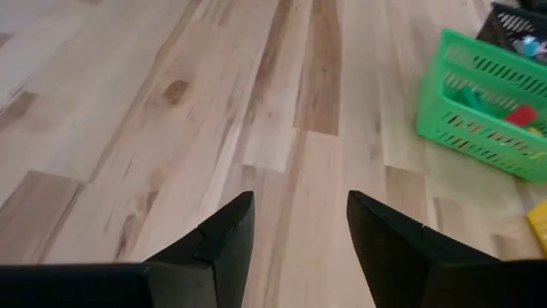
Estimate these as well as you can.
In this view, is the black basket at pixel x=511, y=22 located to the left of the fingertips? Answer in JSON. Answer: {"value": false}
Alignment check: must the green basket at pixel x=472, y=64 move left or right in the picture to be in line with the fixed gripper? Answer in JSON. Answer: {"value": "left"}
